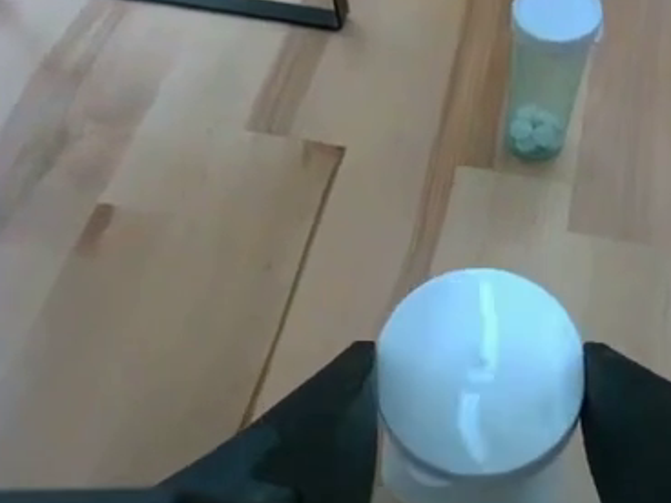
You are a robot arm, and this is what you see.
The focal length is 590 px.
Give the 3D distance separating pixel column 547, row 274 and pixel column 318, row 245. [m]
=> 0.079 m.
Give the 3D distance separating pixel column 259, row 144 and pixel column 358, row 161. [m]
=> 0.039 m.
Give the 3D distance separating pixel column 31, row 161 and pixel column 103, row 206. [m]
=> 0.040 m.
